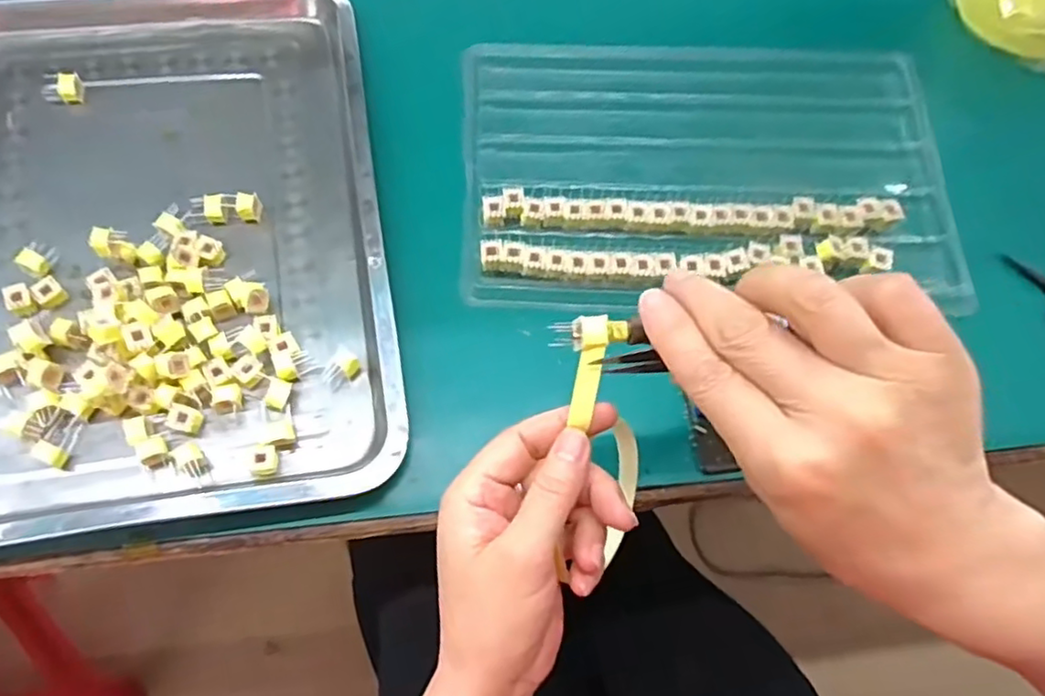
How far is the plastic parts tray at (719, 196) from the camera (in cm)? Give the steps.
Endpoints: (467, 177), (946, 183)
Physical span ≈ 33.4 cm
Span in pixels = √((946 - 467)² + (183 - 177)²) = 479 px
Focal length ≈ 640 px
Distance = focal length × physical span / span in pixels = 640 × 33.4 / 479 = 44.6 cm
